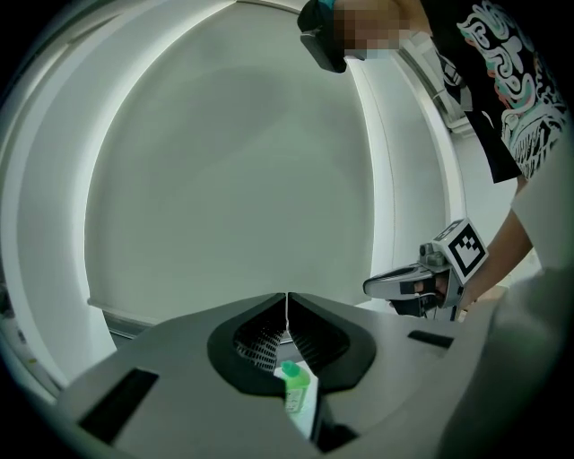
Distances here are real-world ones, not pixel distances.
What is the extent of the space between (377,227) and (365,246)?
0.085 m

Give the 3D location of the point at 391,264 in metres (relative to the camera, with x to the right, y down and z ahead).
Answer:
(0.315, 0.107, 0.345)

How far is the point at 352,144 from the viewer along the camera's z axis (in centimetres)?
36.8

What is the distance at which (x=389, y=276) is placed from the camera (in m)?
0.155

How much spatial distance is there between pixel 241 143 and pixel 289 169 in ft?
0.399

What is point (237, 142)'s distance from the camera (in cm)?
25.8

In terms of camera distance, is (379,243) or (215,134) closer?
(215,134)

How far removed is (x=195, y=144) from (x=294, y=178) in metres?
0.233

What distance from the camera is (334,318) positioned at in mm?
66

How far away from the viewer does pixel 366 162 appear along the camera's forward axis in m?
0.382

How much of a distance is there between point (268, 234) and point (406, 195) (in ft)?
1.350

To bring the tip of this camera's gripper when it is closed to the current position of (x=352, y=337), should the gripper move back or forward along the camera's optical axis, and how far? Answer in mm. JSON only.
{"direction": "back", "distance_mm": 61}

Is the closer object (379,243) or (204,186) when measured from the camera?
(204,186)

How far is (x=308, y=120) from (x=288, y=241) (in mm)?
339

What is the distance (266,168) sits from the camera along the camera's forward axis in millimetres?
278

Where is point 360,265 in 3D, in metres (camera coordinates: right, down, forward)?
(0.210, 0.107, 0.356)

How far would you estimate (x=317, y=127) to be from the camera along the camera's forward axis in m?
0.328

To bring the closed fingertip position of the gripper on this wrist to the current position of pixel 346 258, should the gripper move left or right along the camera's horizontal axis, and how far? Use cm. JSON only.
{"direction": "right", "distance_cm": 14.9}

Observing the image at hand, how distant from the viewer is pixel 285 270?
285 mm

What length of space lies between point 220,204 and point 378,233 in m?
0.443

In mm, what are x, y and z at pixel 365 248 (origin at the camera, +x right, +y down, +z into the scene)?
(228, 59, 361)

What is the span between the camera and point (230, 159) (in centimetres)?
25.3

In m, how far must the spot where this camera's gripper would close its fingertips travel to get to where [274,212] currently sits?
0.195

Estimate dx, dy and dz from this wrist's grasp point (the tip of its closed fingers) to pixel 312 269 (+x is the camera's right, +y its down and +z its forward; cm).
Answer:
(5.1, 4.2, 19.6)
